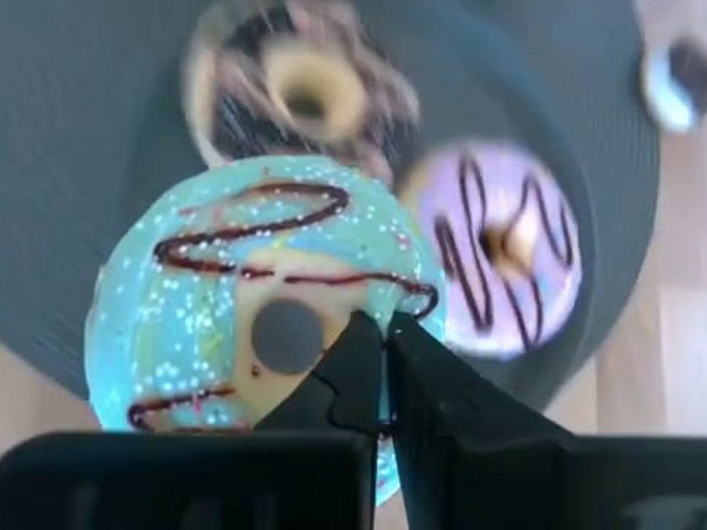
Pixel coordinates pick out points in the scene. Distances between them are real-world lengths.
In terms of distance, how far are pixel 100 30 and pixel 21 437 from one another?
0.13 m

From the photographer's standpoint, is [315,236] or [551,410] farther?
[551,410]

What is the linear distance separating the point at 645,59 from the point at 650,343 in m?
0.16

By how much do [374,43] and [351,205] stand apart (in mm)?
115

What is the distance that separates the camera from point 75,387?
141mm

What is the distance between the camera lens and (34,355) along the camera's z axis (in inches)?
5.45

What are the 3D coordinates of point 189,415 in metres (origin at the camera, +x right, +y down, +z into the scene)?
(-0.032, 0.029, 0.090)

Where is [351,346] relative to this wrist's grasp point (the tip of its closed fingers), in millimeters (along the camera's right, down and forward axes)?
(-7, -4, -23)

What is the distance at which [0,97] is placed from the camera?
145 mm

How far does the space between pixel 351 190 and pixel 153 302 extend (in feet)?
0.17

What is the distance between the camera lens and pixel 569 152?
0.24 metres

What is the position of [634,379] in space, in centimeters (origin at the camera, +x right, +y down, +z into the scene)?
(13.9, 5.7, 23.9)

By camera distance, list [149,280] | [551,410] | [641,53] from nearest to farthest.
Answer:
[149,280]
[551,410]
[641,53]

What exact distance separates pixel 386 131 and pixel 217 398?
13.3 cm

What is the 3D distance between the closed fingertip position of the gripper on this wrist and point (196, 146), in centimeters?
10.0

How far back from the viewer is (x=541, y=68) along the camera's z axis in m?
0.24

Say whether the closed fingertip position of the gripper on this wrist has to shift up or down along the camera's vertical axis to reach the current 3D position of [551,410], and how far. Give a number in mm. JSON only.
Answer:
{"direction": "down", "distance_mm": 47}

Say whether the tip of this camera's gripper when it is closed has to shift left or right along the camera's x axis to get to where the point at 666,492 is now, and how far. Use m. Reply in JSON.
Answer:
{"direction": "right", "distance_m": 0.017}

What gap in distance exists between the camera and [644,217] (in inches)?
10.11

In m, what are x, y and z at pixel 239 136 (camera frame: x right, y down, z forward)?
(-0.040, -0.045, 0.167)

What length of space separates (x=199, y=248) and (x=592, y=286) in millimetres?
201

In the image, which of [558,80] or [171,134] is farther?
[558,80]

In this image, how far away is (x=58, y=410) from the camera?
141 mm

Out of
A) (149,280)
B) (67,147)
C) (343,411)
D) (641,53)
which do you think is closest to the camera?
(343,411)

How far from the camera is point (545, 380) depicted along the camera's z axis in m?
0.21

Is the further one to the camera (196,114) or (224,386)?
(196,114)

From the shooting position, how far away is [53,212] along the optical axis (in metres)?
0.15
